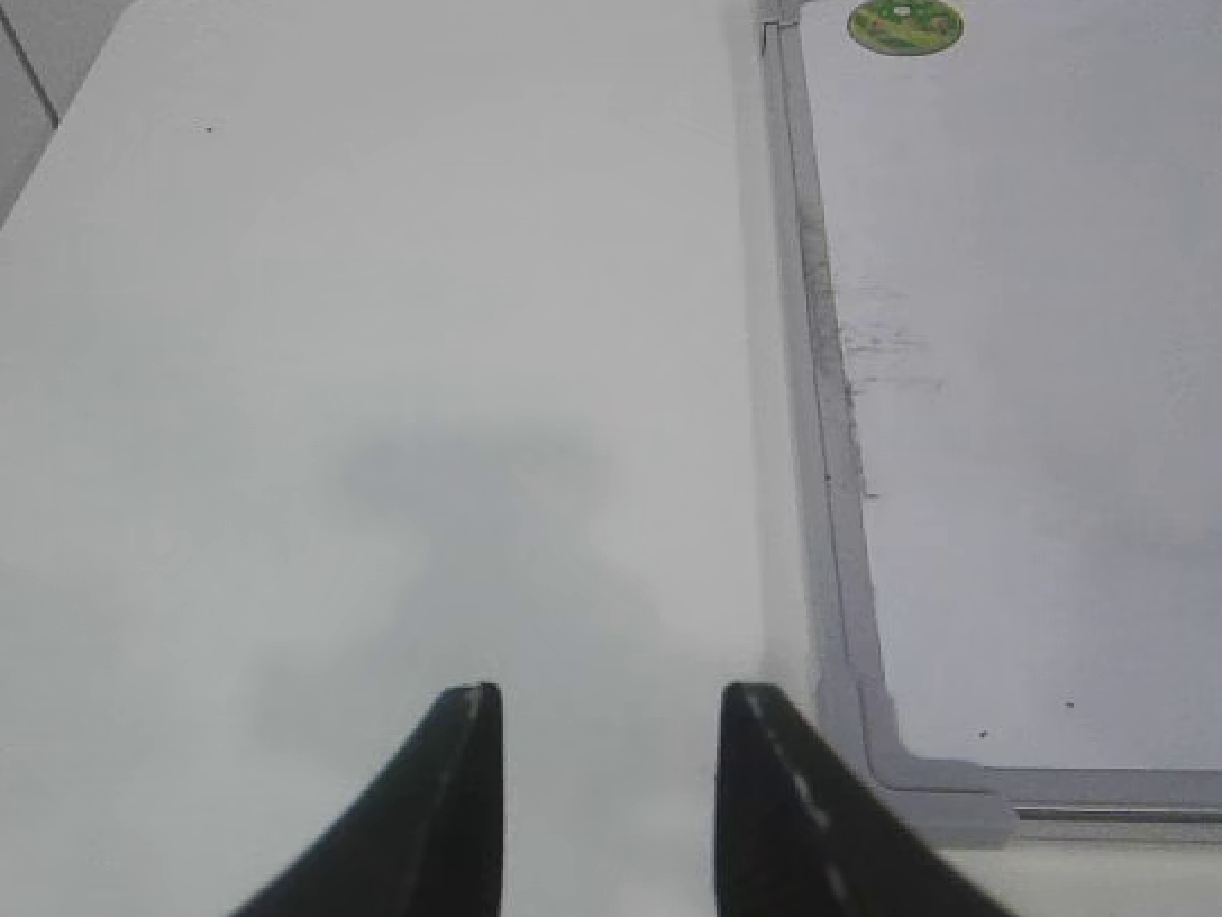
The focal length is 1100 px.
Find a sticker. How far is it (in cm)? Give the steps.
Pixel: (904, 21)
Edge pixels: (847, 25), (962, 25)
Span in pixels = 962 - 847 = 115 px
Real span: about 5.5 cm
Depth = focal length * real span / span in pixels = 1100 * 5.5 / 115 = 52.6 cm
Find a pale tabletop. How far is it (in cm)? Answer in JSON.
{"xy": [322, 309], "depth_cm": 47.0}
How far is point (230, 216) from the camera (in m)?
0.513
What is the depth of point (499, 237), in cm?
49.1
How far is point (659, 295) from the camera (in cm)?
46.0
